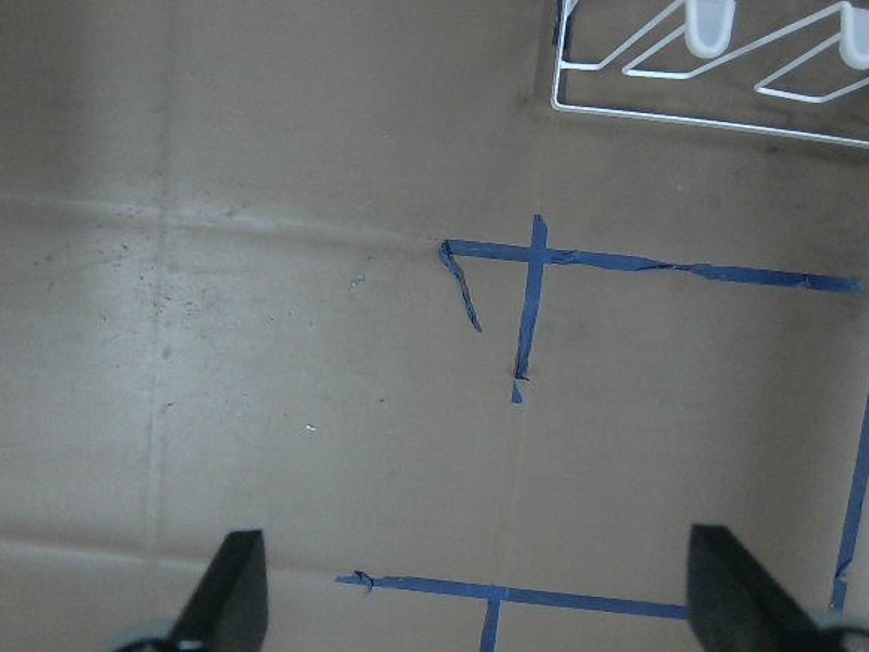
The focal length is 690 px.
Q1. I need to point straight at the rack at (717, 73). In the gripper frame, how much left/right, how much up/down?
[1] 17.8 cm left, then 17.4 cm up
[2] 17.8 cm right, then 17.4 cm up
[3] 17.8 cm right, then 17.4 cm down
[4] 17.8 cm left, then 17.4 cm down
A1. 2

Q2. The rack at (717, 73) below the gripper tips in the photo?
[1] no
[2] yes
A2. 1

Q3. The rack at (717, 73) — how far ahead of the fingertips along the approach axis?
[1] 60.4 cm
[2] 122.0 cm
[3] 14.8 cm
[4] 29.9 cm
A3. 4

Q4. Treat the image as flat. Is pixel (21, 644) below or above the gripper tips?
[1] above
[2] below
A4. 2

